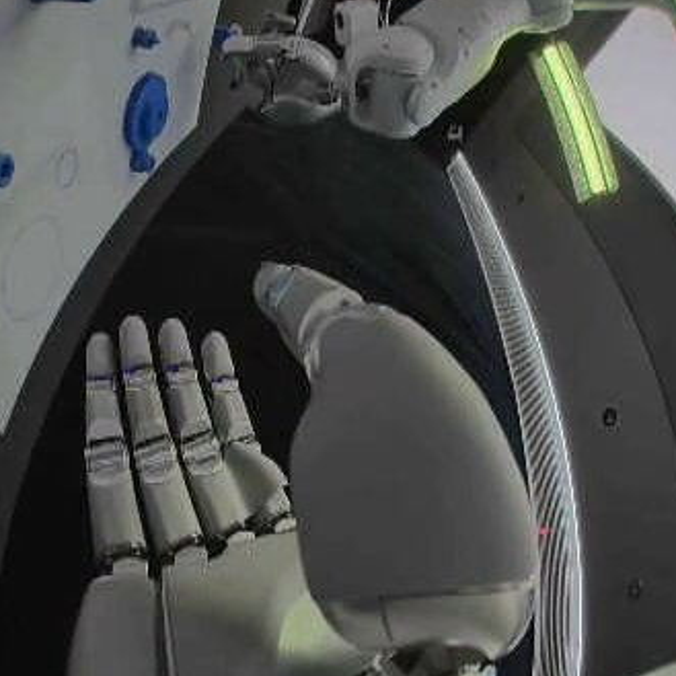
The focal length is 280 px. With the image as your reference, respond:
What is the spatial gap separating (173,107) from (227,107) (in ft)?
0.837

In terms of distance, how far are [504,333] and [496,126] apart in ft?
6.653

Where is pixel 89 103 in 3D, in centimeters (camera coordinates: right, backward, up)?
(-16.1, -11.6, 13.5)

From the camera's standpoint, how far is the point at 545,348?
1381 mm

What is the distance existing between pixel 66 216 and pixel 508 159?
2966 millimetres

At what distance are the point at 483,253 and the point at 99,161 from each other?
2.349m

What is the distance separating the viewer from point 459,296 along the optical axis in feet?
4.998

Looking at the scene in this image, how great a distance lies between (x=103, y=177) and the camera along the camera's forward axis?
6.66 inches

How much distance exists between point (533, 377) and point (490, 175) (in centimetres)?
172.2

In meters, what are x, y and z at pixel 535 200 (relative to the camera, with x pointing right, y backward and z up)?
(1.518, -1.777, 0.857)

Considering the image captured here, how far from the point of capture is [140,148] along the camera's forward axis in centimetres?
19.4

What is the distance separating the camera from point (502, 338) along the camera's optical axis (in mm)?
1642

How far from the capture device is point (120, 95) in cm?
14.5

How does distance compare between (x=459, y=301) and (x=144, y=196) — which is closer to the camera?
(x=144, y=196)

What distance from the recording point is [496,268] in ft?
6.194

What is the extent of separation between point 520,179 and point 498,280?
83.4 centimetres

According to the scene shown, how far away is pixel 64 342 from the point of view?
0.603ft

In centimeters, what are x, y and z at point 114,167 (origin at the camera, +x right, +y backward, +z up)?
(-19.2, -17.9, 12.8)

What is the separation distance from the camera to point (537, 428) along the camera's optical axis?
122.5 centimetres
